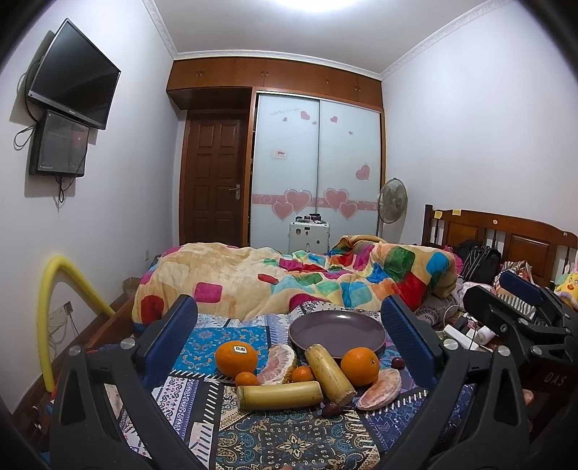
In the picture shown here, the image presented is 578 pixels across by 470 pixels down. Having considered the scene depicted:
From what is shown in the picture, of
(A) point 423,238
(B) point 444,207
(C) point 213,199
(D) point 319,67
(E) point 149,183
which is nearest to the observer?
(B) point 444,207

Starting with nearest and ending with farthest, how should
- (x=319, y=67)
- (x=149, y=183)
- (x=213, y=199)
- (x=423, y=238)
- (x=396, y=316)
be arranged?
1. (x=396, y=316)
2. (x=423, y=238)
3. (x=149, y=183)
4. (x=319, y=67)
5. (x=213, y=199)

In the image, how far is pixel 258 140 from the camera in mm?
2148

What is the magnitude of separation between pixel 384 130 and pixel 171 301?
2660mm

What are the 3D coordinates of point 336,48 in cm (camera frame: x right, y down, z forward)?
(50.8, -200.0, 174.8)

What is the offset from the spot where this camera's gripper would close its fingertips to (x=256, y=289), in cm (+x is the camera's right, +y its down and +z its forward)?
(-10.9, 15.1, 57.9)

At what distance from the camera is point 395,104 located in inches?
78.50

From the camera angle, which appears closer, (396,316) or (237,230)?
(396,316)

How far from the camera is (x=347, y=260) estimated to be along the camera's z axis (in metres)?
1.258

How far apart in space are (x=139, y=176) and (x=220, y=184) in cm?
116.6

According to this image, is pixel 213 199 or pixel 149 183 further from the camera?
pixel 213 199

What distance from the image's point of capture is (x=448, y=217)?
1.399 meters

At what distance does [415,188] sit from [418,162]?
256 millimetres

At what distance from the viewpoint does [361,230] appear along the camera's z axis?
2.402 m

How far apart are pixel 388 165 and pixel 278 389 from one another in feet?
8.401

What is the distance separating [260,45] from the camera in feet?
5.830

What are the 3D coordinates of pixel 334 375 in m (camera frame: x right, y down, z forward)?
(0.061, 0.193, 0.251)

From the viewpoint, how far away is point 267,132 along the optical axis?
2147 millimetres

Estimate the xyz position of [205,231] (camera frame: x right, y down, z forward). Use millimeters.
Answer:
(-1108, -17, 2765)

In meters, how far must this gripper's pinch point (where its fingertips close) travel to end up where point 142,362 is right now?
0.091

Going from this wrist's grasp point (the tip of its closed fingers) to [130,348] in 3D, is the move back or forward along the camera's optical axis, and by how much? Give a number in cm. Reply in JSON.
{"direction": "back", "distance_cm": 7.1}

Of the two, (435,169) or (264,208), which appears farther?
(264,208)

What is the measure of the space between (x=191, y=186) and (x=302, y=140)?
1.537 m

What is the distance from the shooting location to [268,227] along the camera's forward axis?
2.283 m

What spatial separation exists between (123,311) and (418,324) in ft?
2.597

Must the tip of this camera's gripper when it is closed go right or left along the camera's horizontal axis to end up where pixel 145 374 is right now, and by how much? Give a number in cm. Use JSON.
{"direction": "left", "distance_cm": 5.3}

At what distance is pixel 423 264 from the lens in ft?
2.395
